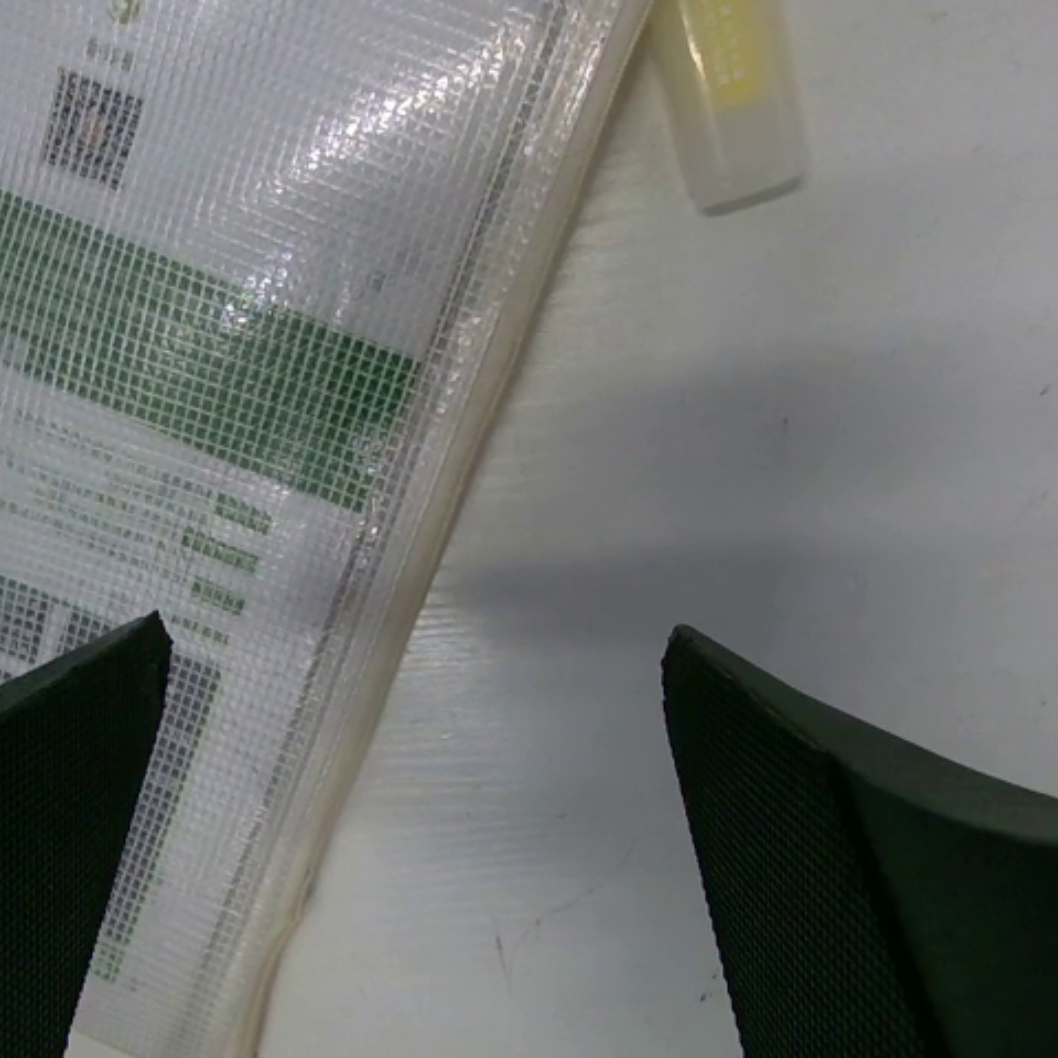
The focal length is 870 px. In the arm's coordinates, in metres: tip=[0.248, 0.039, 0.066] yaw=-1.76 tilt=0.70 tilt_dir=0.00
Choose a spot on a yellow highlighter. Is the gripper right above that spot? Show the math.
Yellow highlighter: at (724, 49)
Where the gripper would land: (460, 561)
Offset right in the picture: about 0.052 m
Offset up in the picture: about 0.108 m
Picture right, in the arm's axes = (cos(yaw), sin(yaw)) = (cos(-1.76), sin(-1.76)) = (-0.188, -0.982)
Picture up, in the arm's axes = (-sin(yaw), cos(yaw)) = (0.982, -0.188)
Move = offset right * picture right + offset up * picture up = 0.052 * (-0.188, -0.982) + 0.108 * (0.982, -0.188) = (0.096, -0.071) m
Target = tip + move = (0.248, 0.039) + (0.096, -0.071) = (0.344, -0.032) m
Length of the move = sqrt(0.096^2 + (-0.071)^2) = 0.119 m
Lined up (within 0.02 m)? 0.119 >= 0.02, so no
